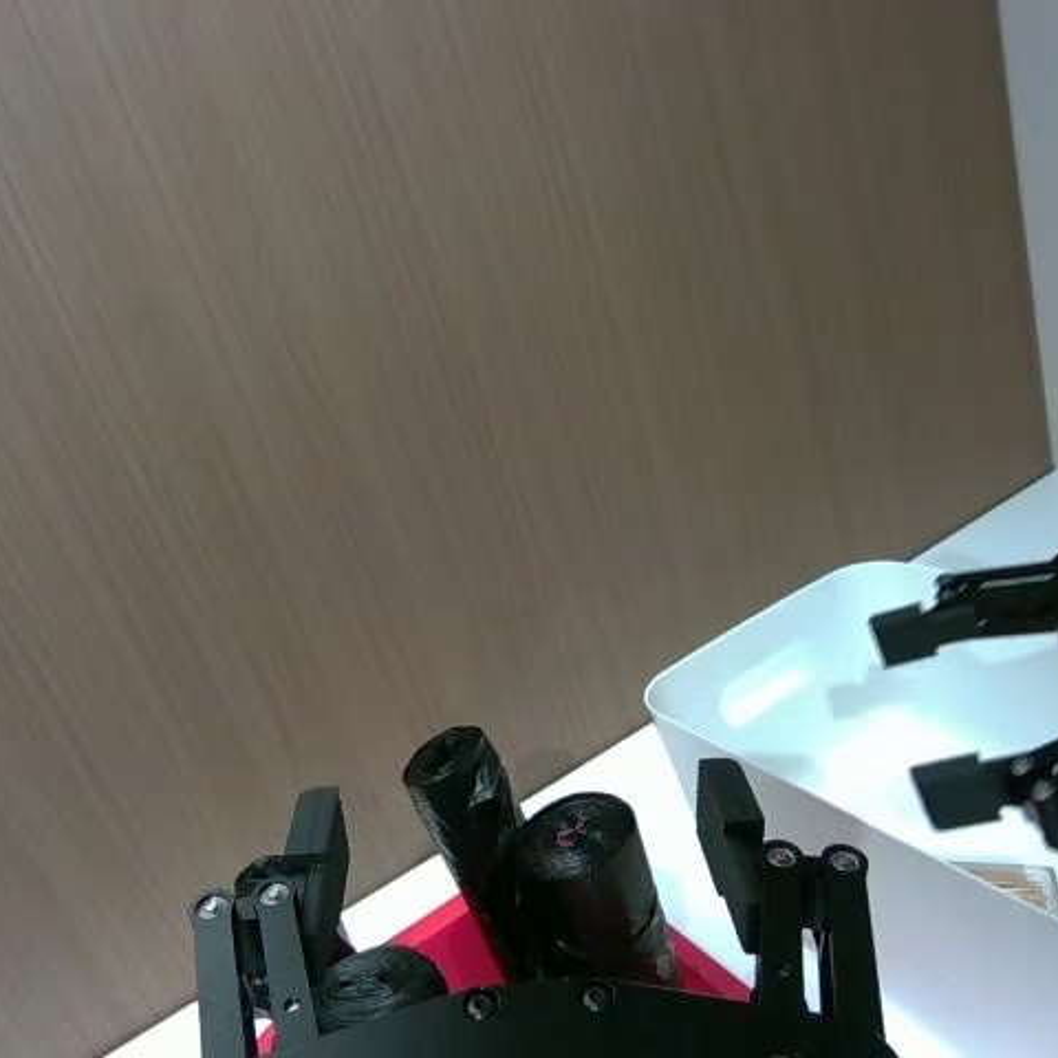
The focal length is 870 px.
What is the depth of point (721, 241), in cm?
64.2
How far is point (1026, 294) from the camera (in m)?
0.79
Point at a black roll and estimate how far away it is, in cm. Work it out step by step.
Location: (596, 924)
Opposite edges: (524, 914), (652, 882)
Size in pixels = sqrt((652 - 524)^2 + (914 - 882)^2) = 132 px
True size: about 4.7 cm
Distance = focal length * true size / size in pixels = 870 * 4.7 / 132 = 31.0 cm
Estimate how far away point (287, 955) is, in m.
0.15
